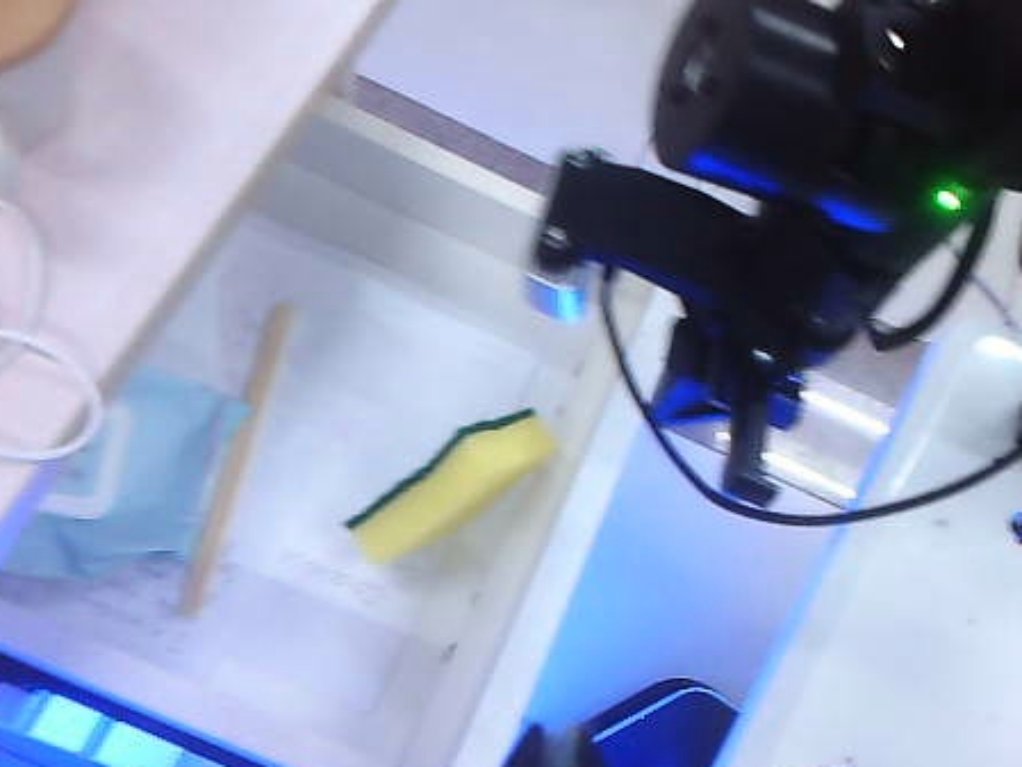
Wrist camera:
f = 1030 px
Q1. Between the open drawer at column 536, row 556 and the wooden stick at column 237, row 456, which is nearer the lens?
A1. It looks like the open drawer is nearer.

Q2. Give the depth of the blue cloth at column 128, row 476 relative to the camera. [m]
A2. Roughly 0.569 m.

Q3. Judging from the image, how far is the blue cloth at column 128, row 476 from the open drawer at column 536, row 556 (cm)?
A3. Around 23.5 cm, point to point.

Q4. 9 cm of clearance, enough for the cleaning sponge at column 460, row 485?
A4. yes

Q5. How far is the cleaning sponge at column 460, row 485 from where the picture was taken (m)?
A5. 0.540 m, roughly.

